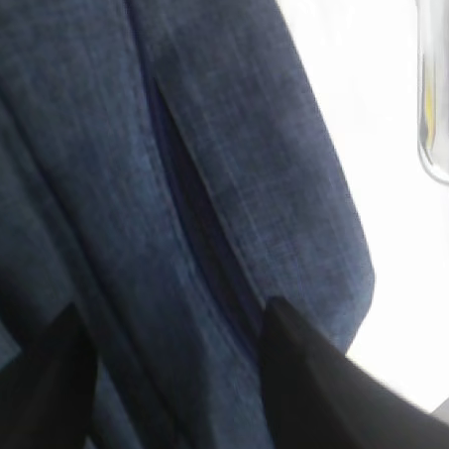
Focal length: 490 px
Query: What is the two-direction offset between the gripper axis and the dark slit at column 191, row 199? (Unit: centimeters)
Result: Right 0.3cm, up 3.2cm.
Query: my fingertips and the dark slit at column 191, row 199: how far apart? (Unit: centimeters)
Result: 3.3cm.
